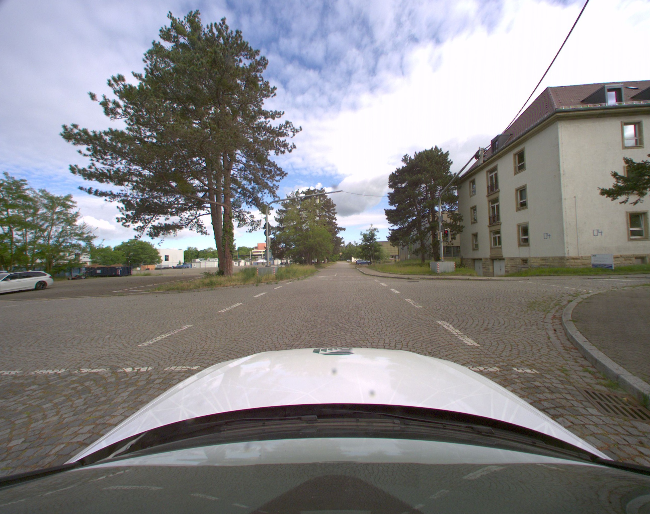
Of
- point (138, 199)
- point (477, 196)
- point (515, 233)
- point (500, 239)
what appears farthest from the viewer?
point (477, 196)

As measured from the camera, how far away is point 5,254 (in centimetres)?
2088

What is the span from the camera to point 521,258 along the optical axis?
76.8 ft

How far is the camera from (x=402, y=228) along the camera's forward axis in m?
37.1

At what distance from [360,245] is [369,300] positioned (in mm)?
38663

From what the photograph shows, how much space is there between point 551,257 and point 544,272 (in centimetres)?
485

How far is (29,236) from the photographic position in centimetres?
2605

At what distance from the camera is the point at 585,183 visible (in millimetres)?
18689

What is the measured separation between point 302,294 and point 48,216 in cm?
3480

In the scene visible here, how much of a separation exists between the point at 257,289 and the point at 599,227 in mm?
25518

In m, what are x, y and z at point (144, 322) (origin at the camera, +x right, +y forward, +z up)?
(-5.11, 6.72, -1.81)

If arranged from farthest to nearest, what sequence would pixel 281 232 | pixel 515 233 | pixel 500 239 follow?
pixel 281 232, pixel 500 239, pixel 515 233

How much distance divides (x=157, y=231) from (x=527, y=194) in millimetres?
33319

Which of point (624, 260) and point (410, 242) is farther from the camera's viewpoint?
point (410, 242)

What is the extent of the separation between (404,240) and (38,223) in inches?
1560

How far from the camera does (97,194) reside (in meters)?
14.0

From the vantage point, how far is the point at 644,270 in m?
15.1

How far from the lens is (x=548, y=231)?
2032cm

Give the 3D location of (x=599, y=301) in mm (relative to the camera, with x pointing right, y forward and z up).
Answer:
(7802, 7039, -1302)

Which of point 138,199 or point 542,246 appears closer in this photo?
point 138,199

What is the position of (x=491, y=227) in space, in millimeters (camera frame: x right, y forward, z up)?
(18639, 27984, 3185)

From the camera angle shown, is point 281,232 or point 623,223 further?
point 281,232

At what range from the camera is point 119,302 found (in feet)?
35.4
